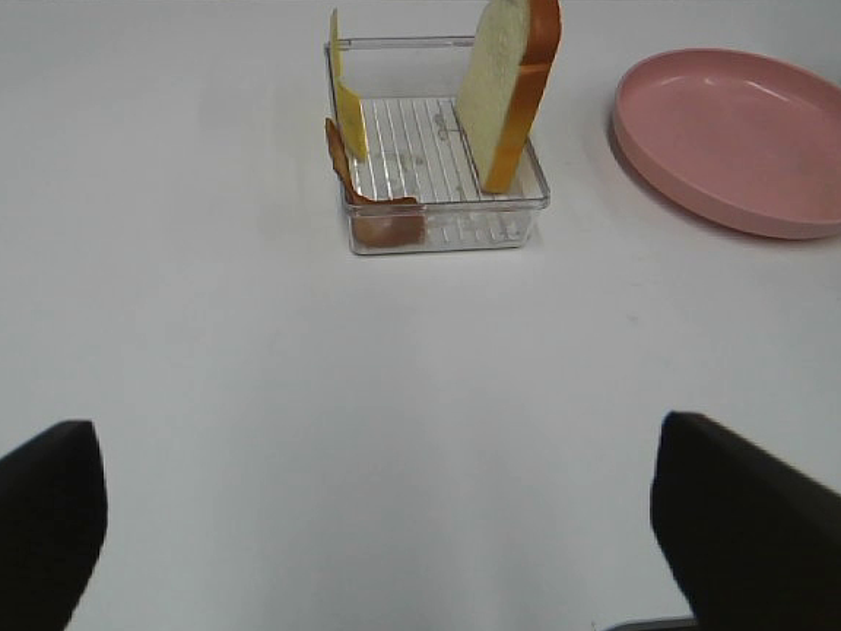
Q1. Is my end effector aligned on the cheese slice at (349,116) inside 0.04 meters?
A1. yes

